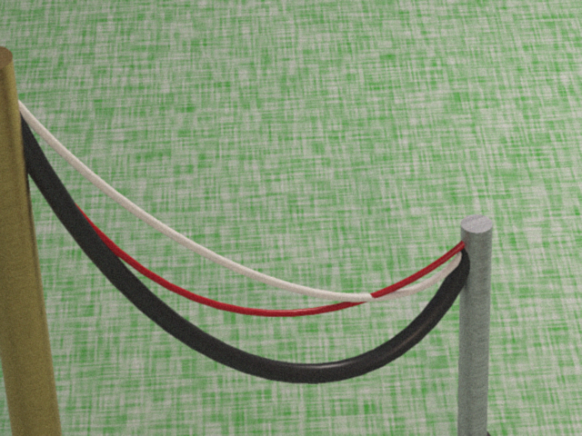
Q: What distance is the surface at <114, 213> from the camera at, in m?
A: 1.63
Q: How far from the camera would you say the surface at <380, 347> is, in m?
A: 1.27
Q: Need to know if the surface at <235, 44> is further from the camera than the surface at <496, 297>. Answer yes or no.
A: yes
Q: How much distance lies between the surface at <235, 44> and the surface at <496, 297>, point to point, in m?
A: 0.43
